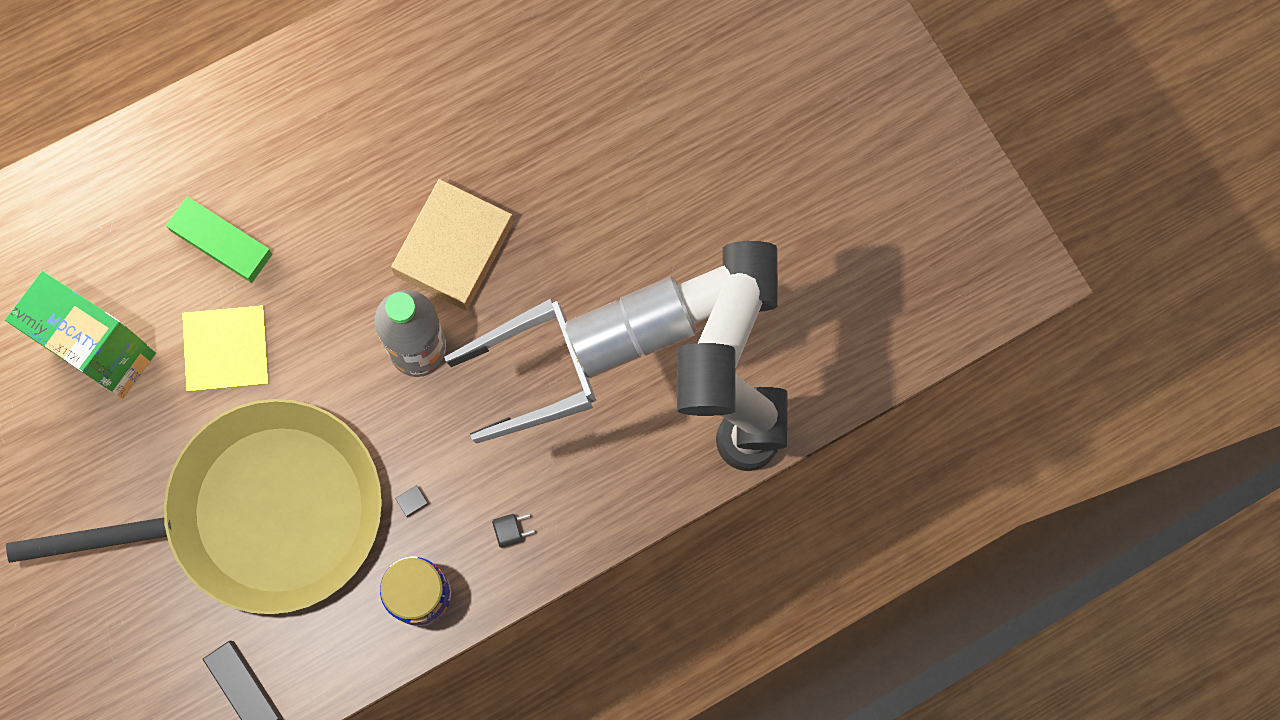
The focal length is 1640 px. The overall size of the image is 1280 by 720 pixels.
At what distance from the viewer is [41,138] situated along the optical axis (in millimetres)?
2787

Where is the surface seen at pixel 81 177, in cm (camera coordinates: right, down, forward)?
(-65.9, -21.5, 193.5)

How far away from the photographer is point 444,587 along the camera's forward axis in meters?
1.770

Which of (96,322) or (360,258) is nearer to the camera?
(96,322)

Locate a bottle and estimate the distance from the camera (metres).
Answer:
(411,333), 1.741 metres

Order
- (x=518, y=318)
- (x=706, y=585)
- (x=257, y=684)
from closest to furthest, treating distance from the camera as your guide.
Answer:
(x=518, y=318) → (x=257, y=684) → (x=706, y=585)

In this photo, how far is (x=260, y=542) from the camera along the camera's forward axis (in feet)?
6.084

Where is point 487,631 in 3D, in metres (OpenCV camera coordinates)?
(-0.172, 0.306, 1.850)

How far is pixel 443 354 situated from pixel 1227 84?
169.3 centimetres

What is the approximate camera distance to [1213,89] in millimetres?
2900

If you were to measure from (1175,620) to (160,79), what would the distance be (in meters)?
1.940

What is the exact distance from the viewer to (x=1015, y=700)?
8.754ft

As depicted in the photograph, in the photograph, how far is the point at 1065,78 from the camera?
289.2 cm

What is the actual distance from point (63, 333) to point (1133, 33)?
6.491ft

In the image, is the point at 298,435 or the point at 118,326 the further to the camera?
the point at 298,435

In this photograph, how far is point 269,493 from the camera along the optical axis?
73.47 inches

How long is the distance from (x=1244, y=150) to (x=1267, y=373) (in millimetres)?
399

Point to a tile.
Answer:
(225, 348)

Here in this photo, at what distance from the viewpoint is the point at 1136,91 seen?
289.3cm
